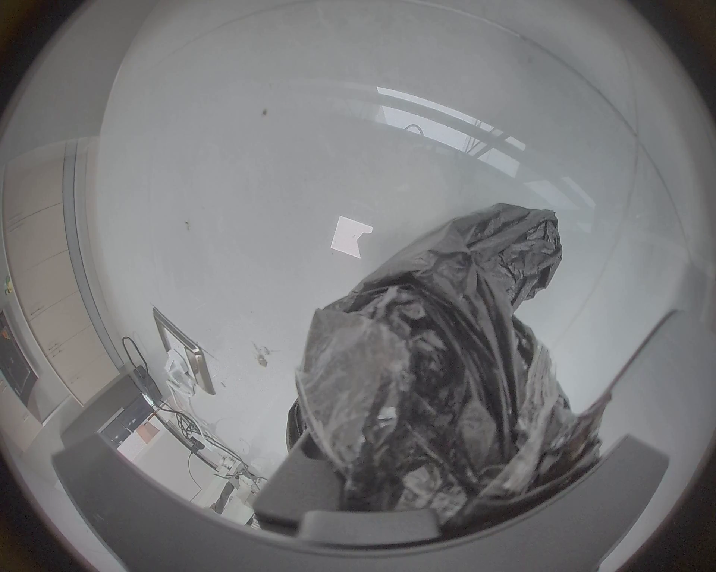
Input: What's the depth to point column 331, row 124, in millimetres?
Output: about 188 mm
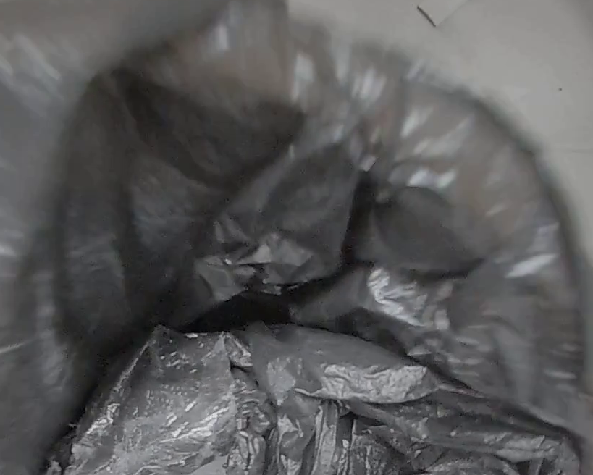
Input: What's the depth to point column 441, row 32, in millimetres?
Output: about 318 mm
